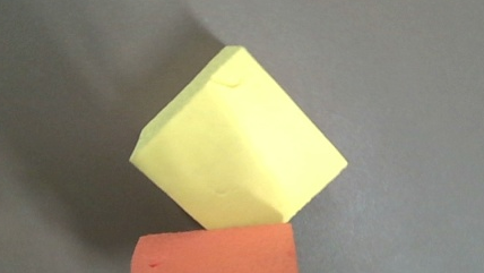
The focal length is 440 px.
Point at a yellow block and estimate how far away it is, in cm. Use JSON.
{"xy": [239, 141], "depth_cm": 16.3}
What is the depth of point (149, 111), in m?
0.217
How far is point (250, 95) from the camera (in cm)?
15.9
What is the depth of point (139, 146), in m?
0.165
